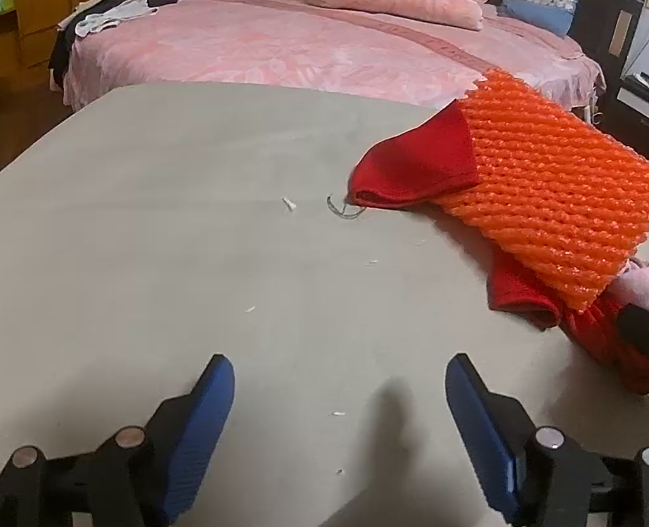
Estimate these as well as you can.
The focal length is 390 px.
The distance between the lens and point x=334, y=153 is 270 millimetres.
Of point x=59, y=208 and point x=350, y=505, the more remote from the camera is point x=59, y=208.
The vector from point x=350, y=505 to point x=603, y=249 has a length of 151 millimetres.
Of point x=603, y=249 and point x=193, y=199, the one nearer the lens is point x=603, y=249.
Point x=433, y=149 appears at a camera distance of 204 millimetres.
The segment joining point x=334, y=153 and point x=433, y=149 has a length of 86 millimetres.
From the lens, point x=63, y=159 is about 252 millimetres away.
